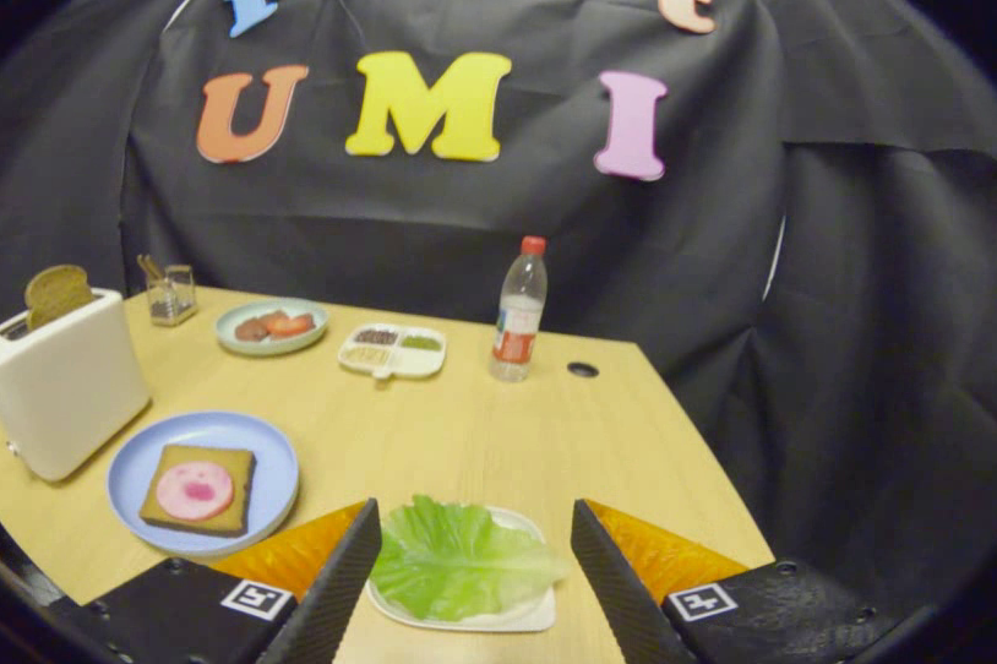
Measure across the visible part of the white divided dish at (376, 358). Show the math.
True size ≈ 17.1 cm
Edge pixels: (339, 351), (446, 351)
Size in pixels = 446 - 339 = 107 px
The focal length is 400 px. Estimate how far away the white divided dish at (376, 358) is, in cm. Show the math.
Depth = focal length × true size / size in pixels = 400 × 17.1 / 107 = 63.9 cm
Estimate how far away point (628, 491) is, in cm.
37.3
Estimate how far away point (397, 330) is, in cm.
68.8
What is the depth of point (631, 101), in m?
0.71
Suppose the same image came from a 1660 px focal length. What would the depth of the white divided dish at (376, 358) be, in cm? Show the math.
Depth = focal length × true size / size in pixels = 1660 × 17.1 / 107 = 265.3 cm
